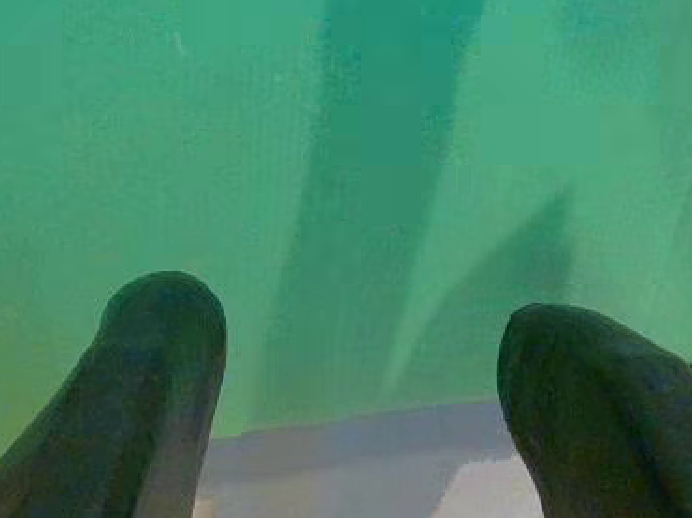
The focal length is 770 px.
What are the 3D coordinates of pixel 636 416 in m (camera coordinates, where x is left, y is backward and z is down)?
(-0.027, -0.071, 0.014)

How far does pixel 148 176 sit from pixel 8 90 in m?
0.044

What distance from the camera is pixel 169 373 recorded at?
0.072 m

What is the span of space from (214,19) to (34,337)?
111mm

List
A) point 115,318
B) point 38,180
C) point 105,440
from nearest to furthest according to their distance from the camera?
1. point 105,440
2. point 115,318
3. point 38,180

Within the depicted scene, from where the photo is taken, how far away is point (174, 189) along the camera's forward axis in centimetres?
22.1

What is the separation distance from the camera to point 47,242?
216 millimetres

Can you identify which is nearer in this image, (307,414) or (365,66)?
(365,66)

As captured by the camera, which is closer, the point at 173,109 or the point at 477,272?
the point at 173,109

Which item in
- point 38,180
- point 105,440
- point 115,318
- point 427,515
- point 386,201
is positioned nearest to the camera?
point 105,440

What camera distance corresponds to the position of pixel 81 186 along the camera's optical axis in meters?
0.211

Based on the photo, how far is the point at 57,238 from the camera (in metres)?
0.216

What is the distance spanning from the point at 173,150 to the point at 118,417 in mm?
160

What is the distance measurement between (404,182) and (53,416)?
0.189 meters

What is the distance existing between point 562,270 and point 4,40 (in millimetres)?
200

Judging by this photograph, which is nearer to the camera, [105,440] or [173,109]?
[105,440]

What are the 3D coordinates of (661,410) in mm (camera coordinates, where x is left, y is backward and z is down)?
(-29, -71, 14)

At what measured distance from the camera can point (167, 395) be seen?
0.069m

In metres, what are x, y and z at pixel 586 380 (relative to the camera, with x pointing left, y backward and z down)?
(-0.024, -0.078, 0.012)

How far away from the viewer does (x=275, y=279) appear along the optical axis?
248mm

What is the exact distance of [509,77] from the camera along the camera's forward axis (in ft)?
0.774

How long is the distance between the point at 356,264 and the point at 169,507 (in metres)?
0.189

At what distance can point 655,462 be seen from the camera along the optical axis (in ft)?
0.218
